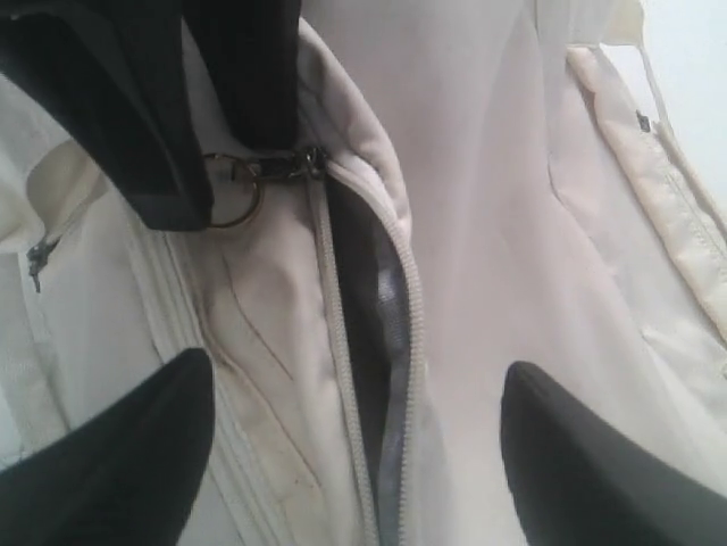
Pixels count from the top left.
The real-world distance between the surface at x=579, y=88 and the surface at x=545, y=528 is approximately 0.297 m.
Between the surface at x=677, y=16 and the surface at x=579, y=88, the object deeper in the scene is the surface at x=677, y=16.
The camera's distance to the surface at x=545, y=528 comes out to 0.094 m.
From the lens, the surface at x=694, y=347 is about 0.304 m away.
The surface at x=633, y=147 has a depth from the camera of 0.339 m.
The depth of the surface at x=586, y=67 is 0.338 m.
